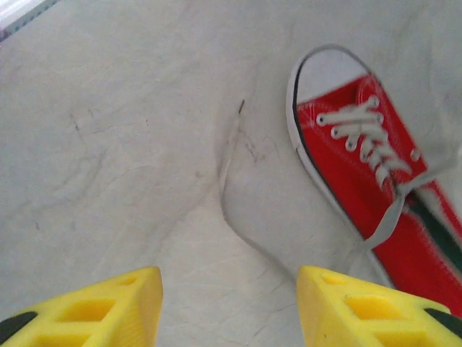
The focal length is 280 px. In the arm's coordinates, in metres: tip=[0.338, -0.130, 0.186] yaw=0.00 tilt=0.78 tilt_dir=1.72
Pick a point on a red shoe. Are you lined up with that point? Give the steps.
Red shoe: at (354, 144)
Where the gripper would land if lowered straight down: (256, 273)
Error right in the picture ≈ 0.086 m
Error up in the picture ≈ 0.099 m
Picture right, in the arm's axes = (cos(yaw), sin(yaw)) = (cos(0.00), sin(0.00)) = (1.000, 0.000)
Picture up, in the arm's axes = (-sin(yaw), cos(yaw)) = (0.000, 1.000)
Move = error right · picture right + error up · picture up = 0.086 · (1.000, 0.000) + 0.099 · (0.000, 1.000) = (0.086, 0.099) m
New position = tip + move = (0.338, -0.130) + (0.086, 0.099) = (0.424, -0.031) m
Distance to move = √(0.086² + 0.099²) = 0.131 m
Lined up (within 0.02 m)? 0.131 ≥ 0.02, so no
